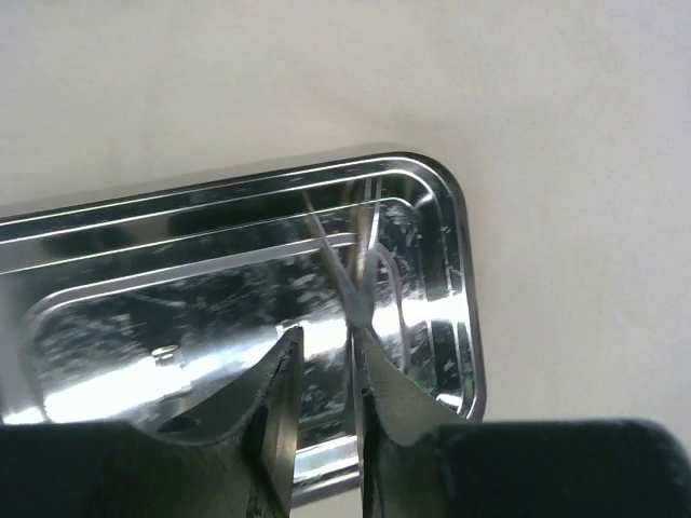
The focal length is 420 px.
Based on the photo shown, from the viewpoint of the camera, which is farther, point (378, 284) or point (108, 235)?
point (378, 284)

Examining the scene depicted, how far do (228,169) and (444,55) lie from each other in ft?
0.380

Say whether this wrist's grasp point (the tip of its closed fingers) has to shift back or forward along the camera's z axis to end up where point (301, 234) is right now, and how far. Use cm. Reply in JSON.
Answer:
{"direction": "forward", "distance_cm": 5.1}

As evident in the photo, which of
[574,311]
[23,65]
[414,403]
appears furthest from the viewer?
[574,311]

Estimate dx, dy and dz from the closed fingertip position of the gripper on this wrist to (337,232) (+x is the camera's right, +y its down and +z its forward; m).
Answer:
(0.001, -0.039, 0.055)

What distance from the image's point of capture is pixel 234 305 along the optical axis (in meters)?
0.198

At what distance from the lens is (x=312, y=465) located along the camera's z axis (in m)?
0.220

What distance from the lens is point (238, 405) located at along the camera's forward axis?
0.268 ft

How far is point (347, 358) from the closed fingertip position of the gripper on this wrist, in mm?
70

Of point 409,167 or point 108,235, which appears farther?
point 409,167

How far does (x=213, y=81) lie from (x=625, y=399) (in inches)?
11.63

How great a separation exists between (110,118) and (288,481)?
0.532 ft

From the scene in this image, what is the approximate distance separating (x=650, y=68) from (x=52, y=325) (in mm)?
325

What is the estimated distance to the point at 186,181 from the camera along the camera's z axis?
7.27 inches

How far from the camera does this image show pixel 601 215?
9.25 inches

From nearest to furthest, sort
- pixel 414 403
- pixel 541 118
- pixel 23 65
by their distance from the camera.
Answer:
pixel 414 403 < pixel 23 65 < pixel 541 118

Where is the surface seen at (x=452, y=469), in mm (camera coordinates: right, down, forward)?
(8, 16, 31)

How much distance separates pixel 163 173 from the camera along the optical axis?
182mm

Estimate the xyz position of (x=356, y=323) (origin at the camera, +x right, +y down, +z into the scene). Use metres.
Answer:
(0.002, 0.031, 0.212)

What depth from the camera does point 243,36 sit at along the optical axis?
0.180 metres

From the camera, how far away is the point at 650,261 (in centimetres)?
24.8

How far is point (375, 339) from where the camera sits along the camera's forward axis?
0.708 ft

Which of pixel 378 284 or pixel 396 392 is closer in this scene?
pixel 396 392

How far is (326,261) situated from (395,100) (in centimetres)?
8.3

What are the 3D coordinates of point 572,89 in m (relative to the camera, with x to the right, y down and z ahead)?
(0.115, -0.091, 0.218)

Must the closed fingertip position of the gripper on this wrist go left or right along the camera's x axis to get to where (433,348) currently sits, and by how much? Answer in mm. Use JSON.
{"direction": "right", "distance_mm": 51}

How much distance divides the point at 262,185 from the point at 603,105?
18.5cm
